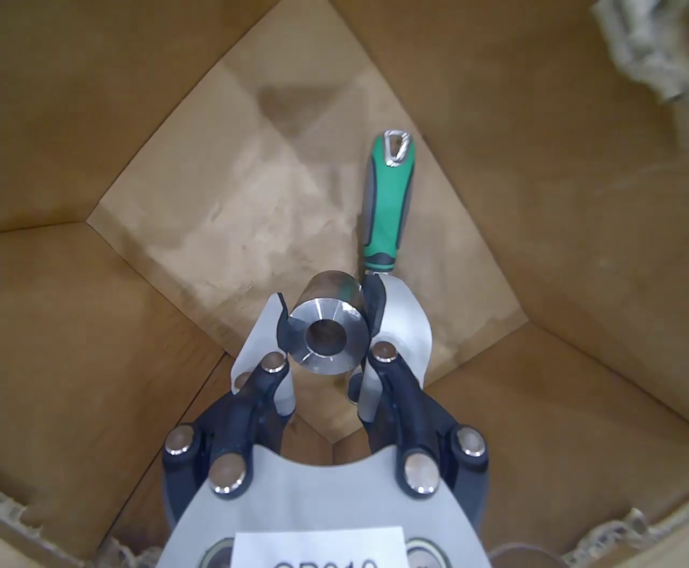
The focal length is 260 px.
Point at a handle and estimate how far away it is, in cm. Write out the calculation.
Location: (391, 166)
Opposite edges: (364, 198), (409, 203)
Apparent size = sqrt((409 - 364)**2 + (203 - 198)**2) = 45 px
True size ~ 2.8 cm
Depth = focal length * true size / apparent size = 260 * 2.8 / 45 = 16.2 cm
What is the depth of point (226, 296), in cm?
21.3
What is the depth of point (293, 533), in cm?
5.2
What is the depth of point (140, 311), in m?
0.185
